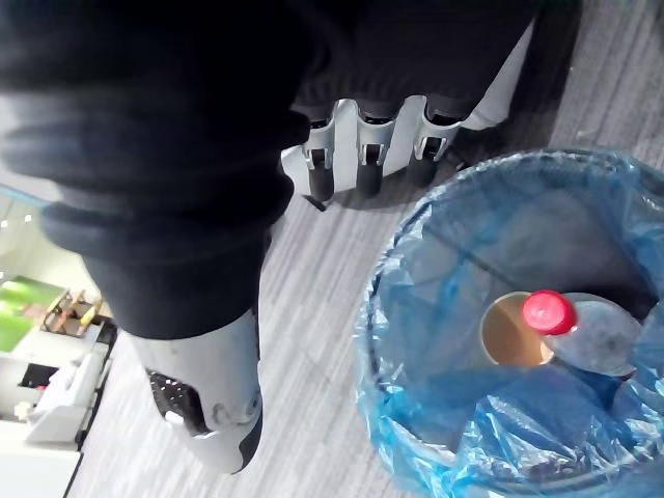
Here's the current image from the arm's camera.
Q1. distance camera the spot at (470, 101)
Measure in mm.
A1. Estimated at 78 mm.

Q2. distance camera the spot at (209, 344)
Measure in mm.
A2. Estimated at 61 mm.

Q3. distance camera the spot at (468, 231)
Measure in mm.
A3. Estimated at 288 mm.

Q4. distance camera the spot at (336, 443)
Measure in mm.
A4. Estimated at 619 mm.

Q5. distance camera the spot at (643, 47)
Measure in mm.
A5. Estimated at 460 mm.

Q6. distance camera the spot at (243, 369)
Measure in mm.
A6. Estimated at 69 mm.

